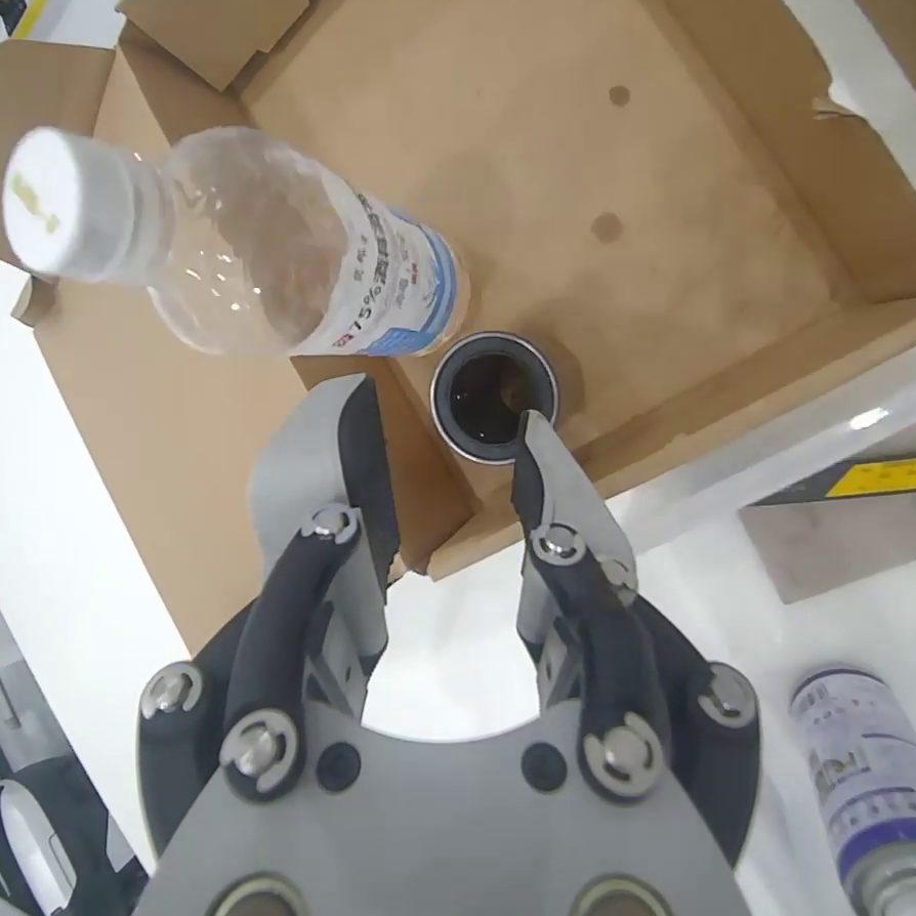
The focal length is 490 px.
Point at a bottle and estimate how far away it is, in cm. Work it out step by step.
Location: (252, 250)
Edges: (232, 353), (238, 128)
Span in pixels = √((238 - 232)² + (353 - 128)²) = 225 px
True span ≈ 6.3 cm
Distance = focal length × true span / span in pixels = 490 × 6.3 / 225 = 13.7 cm
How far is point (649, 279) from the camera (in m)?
0.221
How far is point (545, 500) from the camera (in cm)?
10.6
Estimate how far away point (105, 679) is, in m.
0.440
